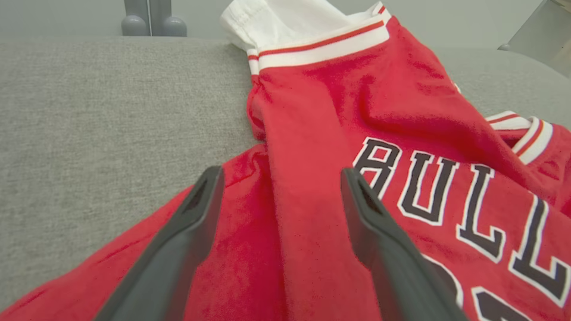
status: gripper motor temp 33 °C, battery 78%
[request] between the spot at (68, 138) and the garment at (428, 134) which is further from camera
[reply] The more distant is the garment at (428, 134).
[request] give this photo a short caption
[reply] crumpled red bulls jersey on grey
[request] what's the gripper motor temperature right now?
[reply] the gripper motor is at 33 °C.
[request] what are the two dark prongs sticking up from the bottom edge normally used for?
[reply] they're gripper fingers, used for grabbing and holding things.
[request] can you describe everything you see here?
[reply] a red piece of clothing with white and red striped trim and big black letters outlined in white is lying rumpled on a grey surface. two dark gripper fingers reach in from the bottom, and part of a grey fixture shows at the top left.
